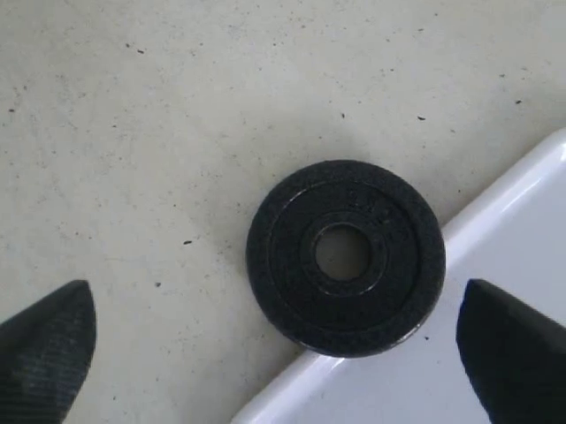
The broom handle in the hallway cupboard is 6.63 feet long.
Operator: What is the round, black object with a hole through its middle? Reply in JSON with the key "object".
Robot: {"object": "weight plate"}
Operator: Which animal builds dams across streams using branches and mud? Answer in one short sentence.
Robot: Beavers build dams across streams using branches and mud.
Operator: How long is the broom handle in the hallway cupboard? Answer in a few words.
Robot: 6.63 feet
Operator: Estimate depth: the white tray at pixel (424, 381).
Robot: 212 mm from the camera.
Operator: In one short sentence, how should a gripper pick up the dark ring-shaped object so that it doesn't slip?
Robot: Grip it firmly on opposite sides of its rim and lift it slowly, as it may be heavy.
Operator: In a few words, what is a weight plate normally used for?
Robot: Adding weight to a barbell or dumbbell
Operator: In this picture, how far from the camera is the surface at (68, 239)?
Robot: 226 mm or so.
Operator: Range to the black plate at pixel (292, 266)?
Robot: Depth: 204 mm.
